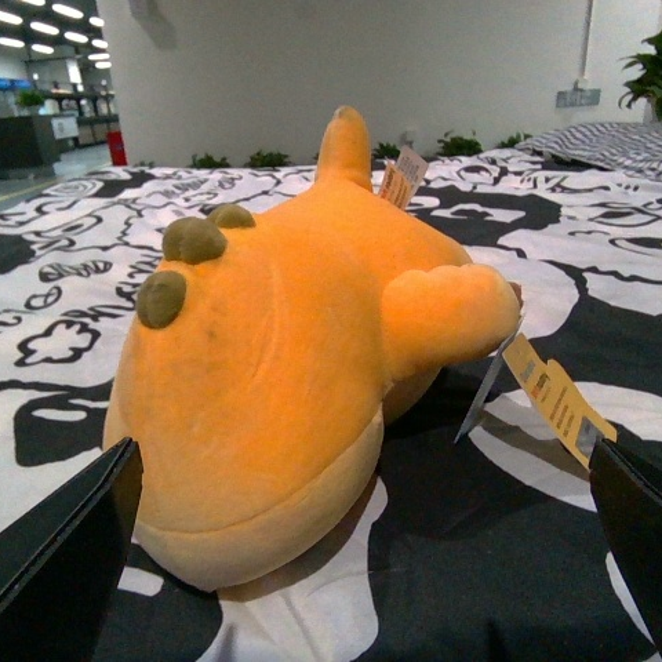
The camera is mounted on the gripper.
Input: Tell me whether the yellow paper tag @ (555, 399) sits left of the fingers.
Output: Nope
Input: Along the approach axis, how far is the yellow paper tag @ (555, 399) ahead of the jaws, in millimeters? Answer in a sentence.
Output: For the fingertips to be even with the yellow paper tag @ (555, 399), the arm must advance 127 millimeters.
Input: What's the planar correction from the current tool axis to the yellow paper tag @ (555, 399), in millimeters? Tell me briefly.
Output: Shift 101 millimeters to the right and 81 millimeters down.
